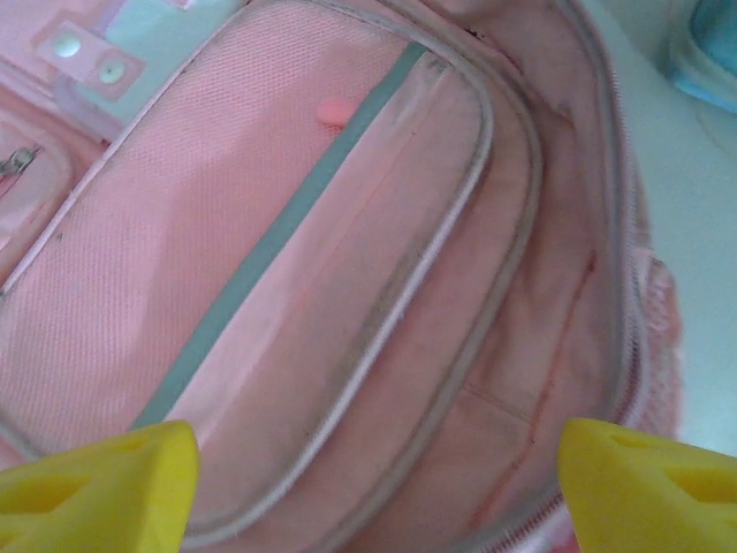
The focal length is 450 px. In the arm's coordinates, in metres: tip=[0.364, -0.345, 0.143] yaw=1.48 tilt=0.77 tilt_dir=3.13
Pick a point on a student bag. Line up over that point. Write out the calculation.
Student bag: pixel (346, 230)
Where the gripper would land: (392, 436)
Offset right in the picture ≈ -0.015 m
Offset up in the picture ≈ 0.073 m
Picture right, in the arm's axes = (cos(yaw), sin(yaw)) = (cos(1.48), sin(1.48)) = (0.091, 0.996)
Picture up, in the arm's axes = (-sin(yaw), cos(yaw)) = (-0.996, 0.091)
Move = offset right × picture right + offset up × picture up = -0.015 × (0.091, 0.996) + 0.073 × (-0.996, 0.091) = (-0.074, -0.008) m
Goal = tip + move = (0.364, -0.345) + (-0.074, -0.008) = (0.290, -0.353) m
Distance to move = √((-0.074)² + (-0.008)²) = 0.074 m
Already lined up (within 0.02 m)? 0.074 ≥ 0.02, so no
